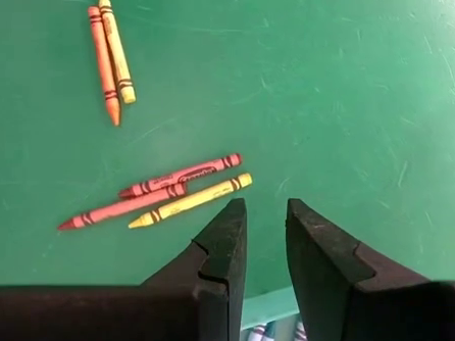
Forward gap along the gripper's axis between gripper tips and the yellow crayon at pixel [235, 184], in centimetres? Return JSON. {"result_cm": 12.2}
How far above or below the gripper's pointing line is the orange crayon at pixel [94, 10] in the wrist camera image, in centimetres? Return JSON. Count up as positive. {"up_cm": 7.4}
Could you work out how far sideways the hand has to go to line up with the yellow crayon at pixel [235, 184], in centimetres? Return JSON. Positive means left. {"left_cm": 1.5}
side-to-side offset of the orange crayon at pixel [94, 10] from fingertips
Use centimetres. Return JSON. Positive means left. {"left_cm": 12.1}
